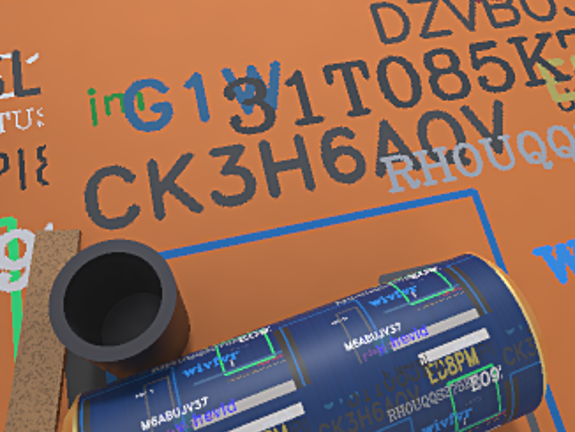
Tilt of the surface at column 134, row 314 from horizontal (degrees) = 0 deg
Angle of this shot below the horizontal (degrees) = 70 deg
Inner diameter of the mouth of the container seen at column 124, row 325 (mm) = 26 millimeters
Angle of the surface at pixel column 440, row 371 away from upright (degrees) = 79 deg
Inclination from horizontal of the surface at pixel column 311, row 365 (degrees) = 19 deg
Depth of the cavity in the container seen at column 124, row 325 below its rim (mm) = 48 millimeters
